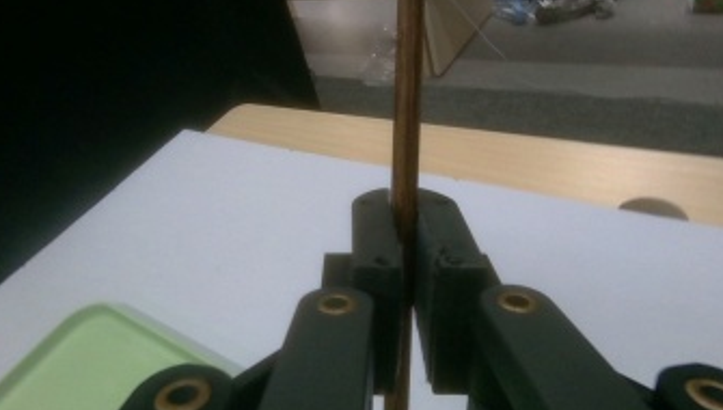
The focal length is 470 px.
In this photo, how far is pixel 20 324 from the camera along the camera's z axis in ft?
1.425

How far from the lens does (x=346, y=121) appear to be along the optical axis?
568 mm

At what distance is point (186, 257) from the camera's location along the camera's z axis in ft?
1.434

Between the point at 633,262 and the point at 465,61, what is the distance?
71.19 inches

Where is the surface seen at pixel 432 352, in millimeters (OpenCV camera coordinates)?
(12, 25, 80)

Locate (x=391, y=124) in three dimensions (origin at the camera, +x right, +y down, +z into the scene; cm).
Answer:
(3.5, -9.3, 53.7)

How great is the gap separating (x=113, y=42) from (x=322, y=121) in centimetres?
51.1

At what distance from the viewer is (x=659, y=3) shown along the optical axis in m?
1.927

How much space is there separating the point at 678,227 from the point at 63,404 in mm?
458

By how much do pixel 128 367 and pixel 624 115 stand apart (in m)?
1.580

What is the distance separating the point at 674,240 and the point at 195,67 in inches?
39.30

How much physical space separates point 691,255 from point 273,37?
4.066 ft

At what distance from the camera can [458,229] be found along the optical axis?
3.45 inches

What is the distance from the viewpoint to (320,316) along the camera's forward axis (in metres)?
0.068

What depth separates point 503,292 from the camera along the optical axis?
73 millimetres

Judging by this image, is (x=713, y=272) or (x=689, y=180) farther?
(x=689, y=180)

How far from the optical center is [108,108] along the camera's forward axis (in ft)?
2.725

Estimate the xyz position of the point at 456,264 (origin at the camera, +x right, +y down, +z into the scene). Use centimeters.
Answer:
(1.5, 1.0, 7.6)

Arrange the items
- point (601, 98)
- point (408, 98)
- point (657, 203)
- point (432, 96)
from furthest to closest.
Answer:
point (432, 96) > point (601, 98) > point (657, 203) > point (408, 98)

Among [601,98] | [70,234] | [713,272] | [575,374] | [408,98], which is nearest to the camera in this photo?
[575,374]

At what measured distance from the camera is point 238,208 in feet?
1.549

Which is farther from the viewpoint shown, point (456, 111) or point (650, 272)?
point (456, 111)

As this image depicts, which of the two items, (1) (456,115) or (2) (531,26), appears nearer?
(1) (456,115)
